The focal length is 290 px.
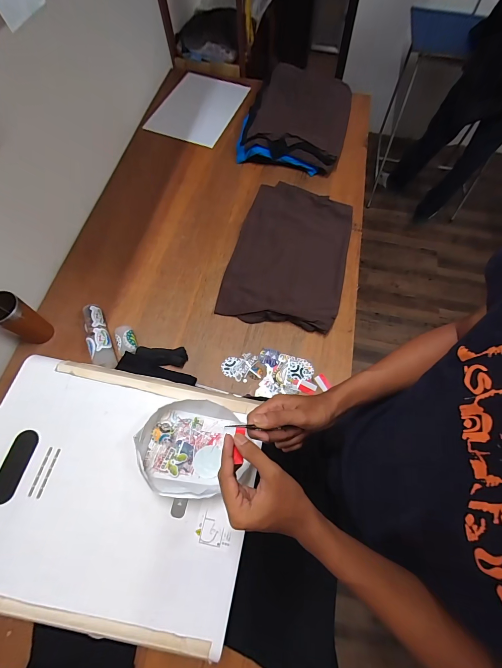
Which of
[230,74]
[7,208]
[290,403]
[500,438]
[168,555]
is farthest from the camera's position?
[230,74]

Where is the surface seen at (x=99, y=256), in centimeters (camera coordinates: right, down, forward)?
(-46.0, -23.2, 93.0)

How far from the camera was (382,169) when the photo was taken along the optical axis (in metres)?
2.205

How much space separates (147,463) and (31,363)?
324mm

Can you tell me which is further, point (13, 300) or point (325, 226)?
point (325, 226)

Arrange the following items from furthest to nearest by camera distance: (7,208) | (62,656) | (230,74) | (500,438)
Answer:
(230,74), (7,208), (62,656), (500,438)

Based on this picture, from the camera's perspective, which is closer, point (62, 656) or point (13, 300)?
point (62, 656)

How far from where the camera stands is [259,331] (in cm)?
81.9

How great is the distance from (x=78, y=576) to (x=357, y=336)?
157.6 centimetres

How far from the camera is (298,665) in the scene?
0.478 meters

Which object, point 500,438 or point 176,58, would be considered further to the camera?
point 176,58

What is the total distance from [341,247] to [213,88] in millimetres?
972

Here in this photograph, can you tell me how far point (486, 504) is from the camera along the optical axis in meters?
0.220

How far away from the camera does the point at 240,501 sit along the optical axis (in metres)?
0.310

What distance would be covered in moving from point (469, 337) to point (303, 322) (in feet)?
1.666

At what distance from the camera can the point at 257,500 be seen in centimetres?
31.4

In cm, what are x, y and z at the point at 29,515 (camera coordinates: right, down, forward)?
(-37.3, 31.0, 49.1)

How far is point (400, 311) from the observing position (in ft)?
5.777

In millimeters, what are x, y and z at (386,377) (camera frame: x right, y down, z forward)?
(206, 67, 419)

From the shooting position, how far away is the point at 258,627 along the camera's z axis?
479mm

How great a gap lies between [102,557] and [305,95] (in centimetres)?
165.5

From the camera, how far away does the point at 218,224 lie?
0.980 m

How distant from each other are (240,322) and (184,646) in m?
0.661
